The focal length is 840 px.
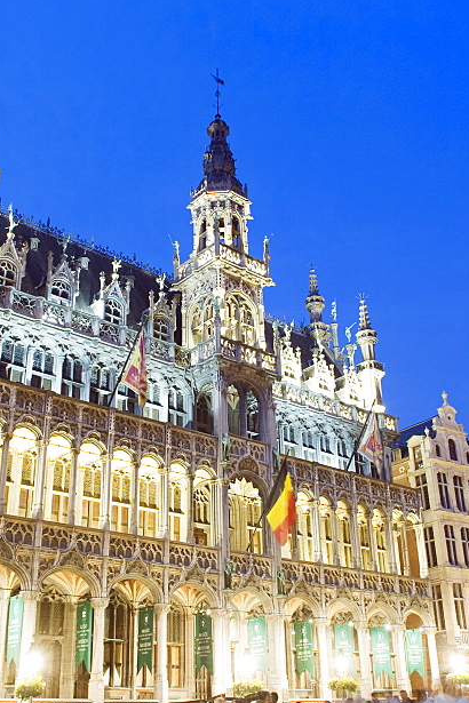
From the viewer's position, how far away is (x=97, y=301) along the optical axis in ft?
140

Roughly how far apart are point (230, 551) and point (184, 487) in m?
3.75

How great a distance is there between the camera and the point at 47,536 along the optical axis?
3359cm

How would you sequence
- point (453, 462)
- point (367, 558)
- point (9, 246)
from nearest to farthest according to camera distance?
point (9, 246) → point (367, 558) → point (453, 462)

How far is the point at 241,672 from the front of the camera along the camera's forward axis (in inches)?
1518

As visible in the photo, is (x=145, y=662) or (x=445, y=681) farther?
(x=145, y=662)

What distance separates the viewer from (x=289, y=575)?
42.3 metres

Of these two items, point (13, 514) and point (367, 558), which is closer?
point (13, 514)

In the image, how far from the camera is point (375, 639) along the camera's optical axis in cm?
4633

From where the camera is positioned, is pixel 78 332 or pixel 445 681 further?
pixel 78 332

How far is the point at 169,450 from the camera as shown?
39612mm

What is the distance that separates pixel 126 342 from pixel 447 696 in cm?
3318

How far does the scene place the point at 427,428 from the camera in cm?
5861

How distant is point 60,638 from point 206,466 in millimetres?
10352

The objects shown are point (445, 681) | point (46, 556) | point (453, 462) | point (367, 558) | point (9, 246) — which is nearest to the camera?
point (445, 681)

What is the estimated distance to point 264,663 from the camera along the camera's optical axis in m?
40.0

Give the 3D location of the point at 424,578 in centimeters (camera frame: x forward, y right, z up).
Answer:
(4969, 1127, -1349)

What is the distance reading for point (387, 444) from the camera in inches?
2122

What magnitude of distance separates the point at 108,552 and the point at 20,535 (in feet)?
13.3

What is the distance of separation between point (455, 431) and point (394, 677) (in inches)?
732

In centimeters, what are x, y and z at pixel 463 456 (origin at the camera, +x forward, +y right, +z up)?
(5827, 1588, -730)

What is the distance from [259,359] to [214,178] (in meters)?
12.4

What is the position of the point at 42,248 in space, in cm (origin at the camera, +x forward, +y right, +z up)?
(4485, -1019, 546)
